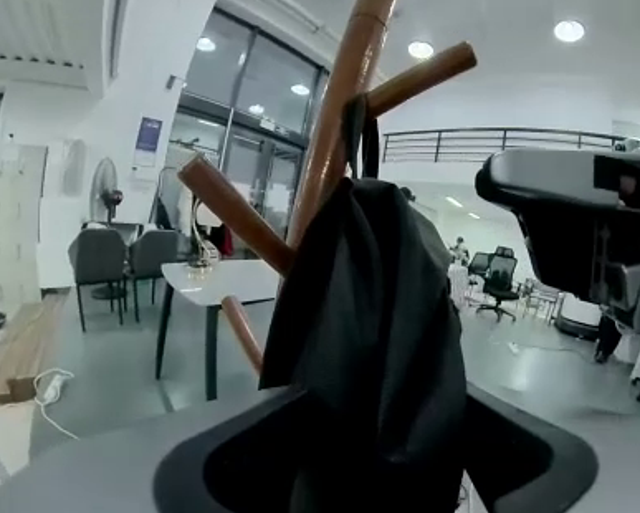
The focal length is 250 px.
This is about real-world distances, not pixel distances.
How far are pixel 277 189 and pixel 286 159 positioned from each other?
0.674 meters

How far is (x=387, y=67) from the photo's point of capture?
206.14 inches

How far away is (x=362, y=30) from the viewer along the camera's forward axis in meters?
0.146

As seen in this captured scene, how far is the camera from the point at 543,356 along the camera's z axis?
6.470 ft

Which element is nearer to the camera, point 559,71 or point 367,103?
point 367,103

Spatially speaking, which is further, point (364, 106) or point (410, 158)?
point (410, 158)

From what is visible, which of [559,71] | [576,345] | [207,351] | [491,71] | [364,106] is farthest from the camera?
[491,71]

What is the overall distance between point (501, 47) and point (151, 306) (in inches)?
285.89

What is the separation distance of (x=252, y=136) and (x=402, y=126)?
3.729 m

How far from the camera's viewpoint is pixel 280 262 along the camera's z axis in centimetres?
13.9

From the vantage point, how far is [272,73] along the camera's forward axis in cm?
449.6

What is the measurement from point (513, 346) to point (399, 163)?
16.453 feet

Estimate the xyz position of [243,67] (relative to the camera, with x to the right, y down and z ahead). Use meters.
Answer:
(-1.584, -3.505, 4.124)

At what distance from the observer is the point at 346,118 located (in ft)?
0.495

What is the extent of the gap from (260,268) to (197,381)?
86.3cm

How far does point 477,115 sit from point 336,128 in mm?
6215

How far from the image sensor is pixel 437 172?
16.822 ft

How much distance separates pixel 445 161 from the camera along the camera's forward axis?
4.944m

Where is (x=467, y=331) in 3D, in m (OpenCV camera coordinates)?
(1.833, 0.982, 2.723)

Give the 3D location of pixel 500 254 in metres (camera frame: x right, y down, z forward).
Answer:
(2.985, -0.048, 3.466)

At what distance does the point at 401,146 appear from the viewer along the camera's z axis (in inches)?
228.55

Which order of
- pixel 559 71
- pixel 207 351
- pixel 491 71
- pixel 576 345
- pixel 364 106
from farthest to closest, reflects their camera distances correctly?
pixel 491 71
pixel 559 71
pixel 576 345
pixel 207 351
pixel 364 106

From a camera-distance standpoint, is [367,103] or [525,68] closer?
[367,103]
